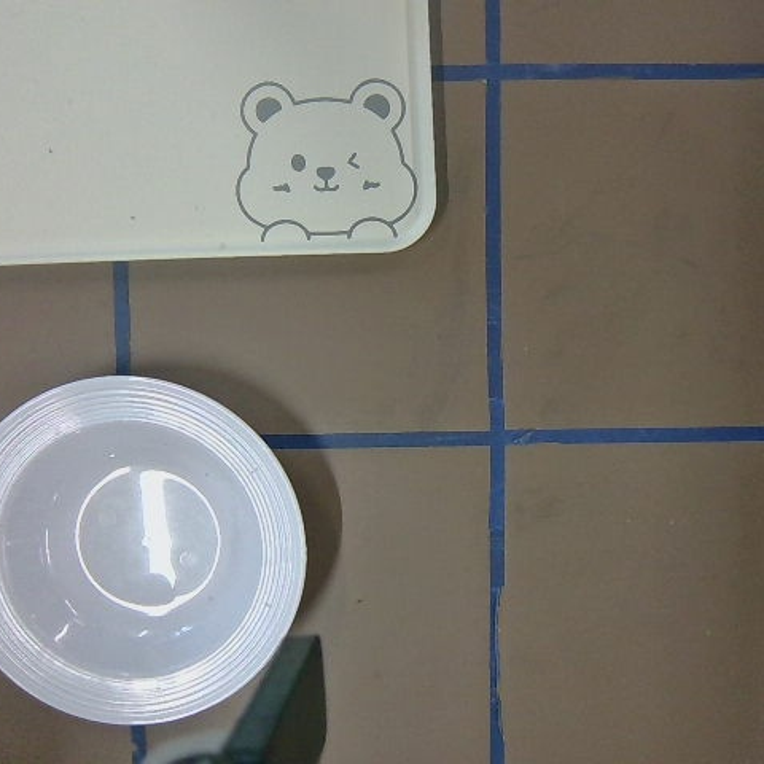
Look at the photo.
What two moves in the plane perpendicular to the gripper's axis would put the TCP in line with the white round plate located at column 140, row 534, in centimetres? The gripper should go 24.3 cm to the left and 7.9 cm down.
